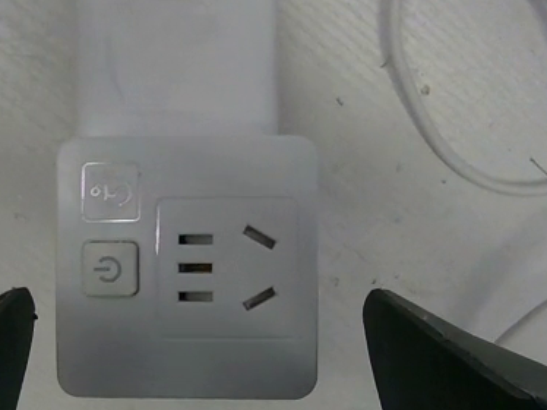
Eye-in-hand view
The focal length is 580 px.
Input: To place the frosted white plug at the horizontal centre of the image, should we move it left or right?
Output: right
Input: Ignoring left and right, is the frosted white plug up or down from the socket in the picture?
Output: up
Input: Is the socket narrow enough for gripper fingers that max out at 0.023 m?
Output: no
